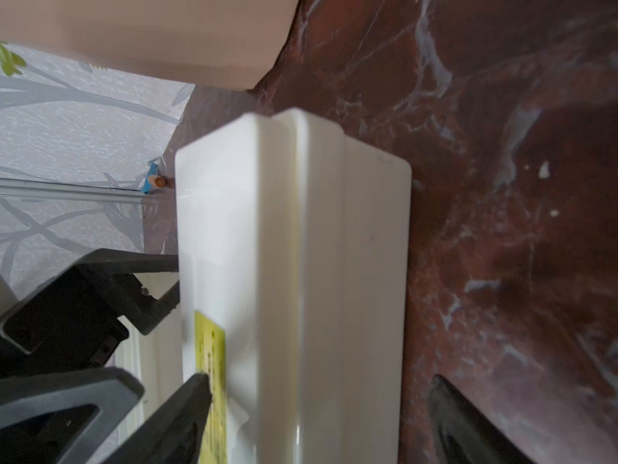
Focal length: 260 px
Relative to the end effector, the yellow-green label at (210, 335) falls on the left.
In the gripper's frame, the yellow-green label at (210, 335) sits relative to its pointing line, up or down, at 0.6 cm up.
